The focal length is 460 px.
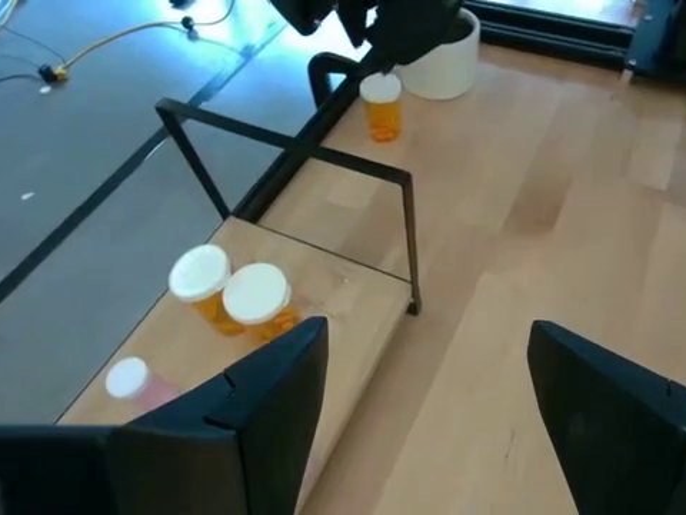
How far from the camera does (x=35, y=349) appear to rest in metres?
1.49

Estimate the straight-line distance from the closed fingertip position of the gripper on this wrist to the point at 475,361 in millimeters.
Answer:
304

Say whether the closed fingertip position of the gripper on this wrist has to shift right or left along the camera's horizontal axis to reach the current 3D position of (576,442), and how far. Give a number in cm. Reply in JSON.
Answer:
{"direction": "right", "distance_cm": 2.1}

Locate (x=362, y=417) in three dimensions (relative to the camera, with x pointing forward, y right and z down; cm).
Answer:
(37.8, 1.6, 13.1)

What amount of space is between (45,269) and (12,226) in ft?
0.95

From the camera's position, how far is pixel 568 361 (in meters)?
0.08

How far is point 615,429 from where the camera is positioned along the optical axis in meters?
0.07

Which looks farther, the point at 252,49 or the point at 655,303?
the point at 252,49

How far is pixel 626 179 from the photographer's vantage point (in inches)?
18.66

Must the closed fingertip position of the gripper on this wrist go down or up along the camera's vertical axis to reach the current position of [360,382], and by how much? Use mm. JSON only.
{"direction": "down", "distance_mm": 74}

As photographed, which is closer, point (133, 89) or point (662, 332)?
point (662, 332)

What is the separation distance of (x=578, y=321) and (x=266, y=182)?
0.35 metres

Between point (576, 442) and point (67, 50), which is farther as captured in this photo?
point (67, 50)

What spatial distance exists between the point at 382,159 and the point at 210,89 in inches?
72.40

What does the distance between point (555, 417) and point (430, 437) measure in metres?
0.30

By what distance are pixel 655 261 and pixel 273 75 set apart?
202.2 cm

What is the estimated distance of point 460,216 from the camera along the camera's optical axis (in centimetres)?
47.8

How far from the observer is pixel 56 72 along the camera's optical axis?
7.670 feet

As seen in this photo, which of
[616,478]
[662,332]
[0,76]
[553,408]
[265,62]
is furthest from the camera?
[0,76]

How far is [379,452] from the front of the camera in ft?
1.18

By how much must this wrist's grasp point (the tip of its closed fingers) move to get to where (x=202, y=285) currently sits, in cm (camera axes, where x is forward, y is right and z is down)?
(22.8, -11.9, -0.1)

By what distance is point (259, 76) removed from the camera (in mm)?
2159

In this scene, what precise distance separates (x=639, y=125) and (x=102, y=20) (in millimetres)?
2892

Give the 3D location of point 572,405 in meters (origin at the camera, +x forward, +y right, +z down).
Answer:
(0.080, 0.042, 0.027)

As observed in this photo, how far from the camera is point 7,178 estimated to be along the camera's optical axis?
198.1 centimetres

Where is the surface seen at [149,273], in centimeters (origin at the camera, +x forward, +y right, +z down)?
(158.9, -63.3, 5.4)

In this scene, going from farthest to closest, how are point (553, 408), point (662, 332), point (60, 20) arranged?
point (60, 20) > point (662, 332) > point (553, 408)
